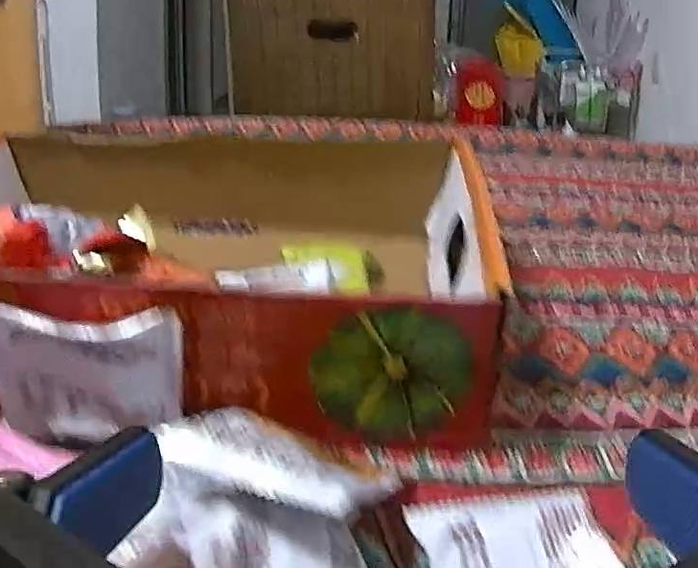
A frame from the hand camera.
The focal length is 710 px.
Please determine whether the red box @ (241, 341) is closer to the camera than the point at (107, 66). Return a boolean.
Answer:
true
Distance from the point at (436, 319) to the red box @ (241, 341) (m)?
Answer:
0.069 m
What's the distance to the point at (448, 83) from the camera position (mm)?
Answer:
1980 mm
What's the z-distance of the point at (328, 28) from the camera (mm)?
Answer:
1247 mm
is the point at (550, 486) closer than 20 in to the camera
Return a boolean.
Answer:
true
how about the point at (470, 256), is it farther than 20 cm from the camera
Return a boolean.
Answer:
true
